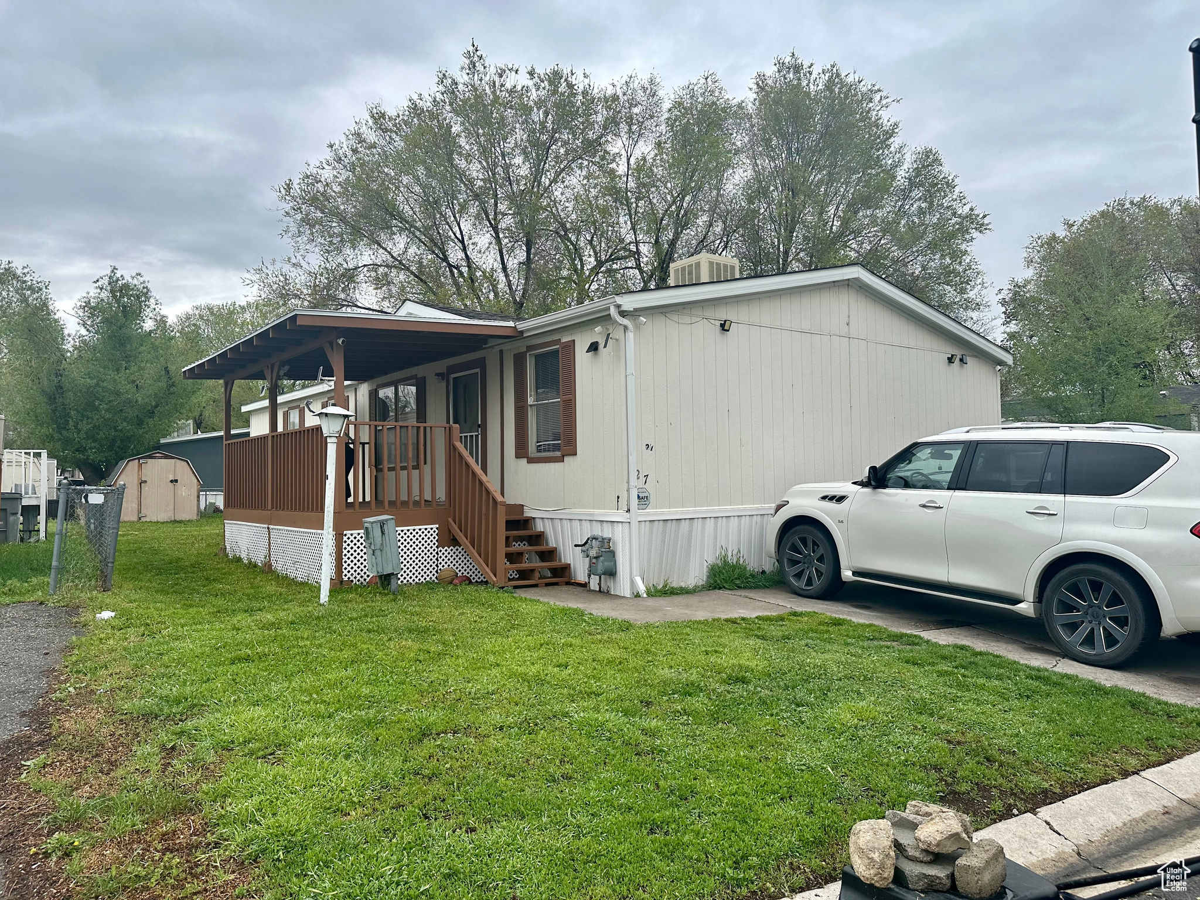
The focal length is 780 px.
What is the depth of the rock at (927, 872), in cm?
189.3
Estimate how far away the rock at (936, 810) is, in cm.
210.2
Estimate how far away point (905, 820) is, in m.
2.100
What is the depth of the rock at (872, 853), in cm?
192.4
